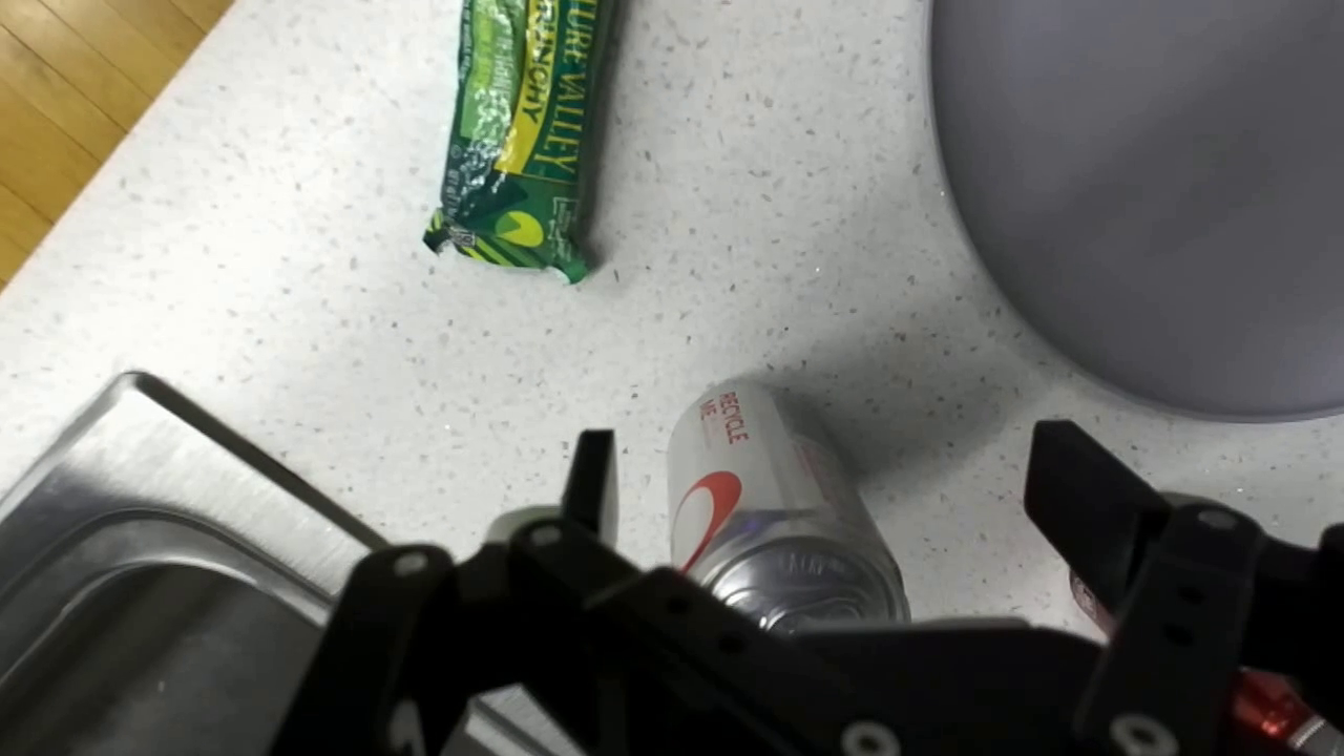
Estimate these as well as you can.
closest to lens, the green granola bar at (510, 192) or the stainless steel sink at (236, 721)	green granola bar
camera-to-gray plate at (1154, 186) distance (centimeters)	25
